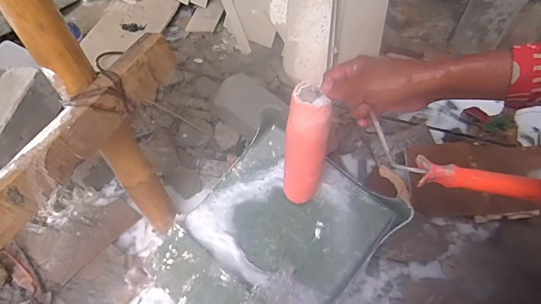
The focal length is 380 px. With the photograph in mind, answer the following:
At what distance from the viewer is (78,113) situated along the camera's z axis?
47.0cm

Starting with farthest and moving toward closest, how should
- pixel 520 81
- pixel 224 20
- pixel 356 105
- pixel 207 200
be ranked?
pixel 224 20, pixel 207 200, pixel 356 105, pixel 520 81

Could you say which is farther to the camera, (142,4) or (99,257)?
(142,4)

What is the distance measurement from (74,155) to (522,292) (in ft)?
2.569

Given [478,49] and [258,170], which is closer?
[258,170]

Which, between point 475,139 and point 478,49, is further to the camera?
point 478,49

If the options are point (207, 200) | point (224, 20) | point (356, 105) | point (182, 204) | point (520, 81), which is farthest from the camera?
point (224, 20)

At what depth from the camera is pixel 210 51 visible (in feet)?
3.137

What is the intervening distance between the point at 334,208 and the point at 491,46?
0.732m

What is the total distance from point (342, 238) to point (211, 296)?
230 mm

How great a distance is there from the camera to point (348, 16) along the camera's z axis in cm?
105.1

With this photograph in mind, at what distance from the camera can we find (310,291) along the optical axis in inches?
23.36

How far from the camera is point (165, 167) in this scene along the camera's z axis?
0.816 m

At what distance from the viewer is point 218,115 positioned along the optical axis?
846 mm

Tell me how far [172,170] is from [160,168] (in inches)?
1.06

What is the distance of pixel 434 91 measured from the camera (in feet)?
1.328

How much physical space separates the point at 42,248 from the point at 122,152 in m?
0.295

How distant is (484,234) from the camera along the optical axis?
2.549 feet

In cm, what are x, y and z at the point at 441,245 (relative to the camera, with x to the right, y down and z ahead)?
(31.9, 17.3, 71.9)

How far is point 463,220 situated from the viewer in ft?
2.604

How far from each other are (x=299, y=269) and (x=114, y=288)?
33.4 centimetres

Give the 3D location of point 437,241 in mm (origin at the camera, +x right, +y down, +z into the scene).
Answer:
(310, 166, 718)

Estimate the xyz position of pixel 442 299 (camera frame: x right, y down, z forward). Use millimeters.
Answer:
(299, 257, 674)
